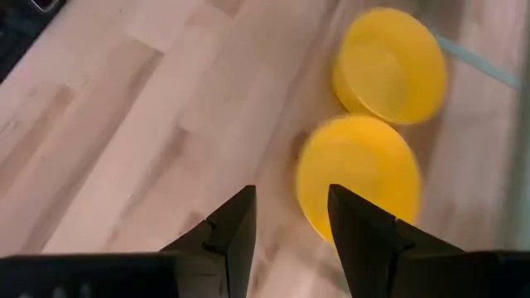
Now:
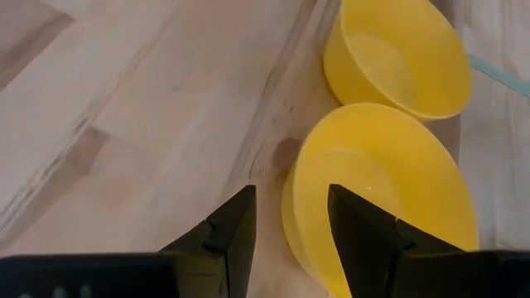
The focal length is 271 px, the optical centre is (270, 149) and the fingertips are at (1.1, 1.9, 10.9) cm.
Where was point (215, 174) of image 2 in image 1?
[252, 157]
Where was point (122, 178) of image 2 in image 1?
[197, 160]
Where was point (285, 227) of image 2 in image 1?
[296, 190]
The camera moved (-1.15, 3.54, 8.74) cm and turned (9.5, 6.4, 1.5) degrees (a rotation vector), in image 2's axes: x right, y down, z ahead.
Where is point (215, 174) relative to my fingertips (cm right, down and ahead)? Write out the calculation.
Match in image 1: (252, 157)
Lens distortion: small
Corrected for the turn = (252, 157) rotated by (-9.5, -6.4, -1.5) degrees = (221, 204)
Parallax in y = 204 - 174 = 30 px
Pixels from centre = 204 - 149 = 55 px
Depth = (focal length * move down - pixels from centre * move ahead) / parallax = (271 * 3.54 - 55 * 8.74) / 30 = (959.34 - 480.7) / 30 = 478.64 / 30 = 16.0 cm
Right of the camera = (x - centre x) * depth / focal length = (215 - 270) * 16.0 / 271 = -3.2 cm
Down from the camera = (y - centre y) * depth / focal length = (174 - 149) * 16.0 / 271 = 1.5 cm
From the fingertips = (right, down, depth) - fingertips = (-3.2, 1.5, 16.0) - (1.1, 1.9, 10.9) = (-4.3, -0.4, 5.1) cm
Is that point where the fingertips would close? no
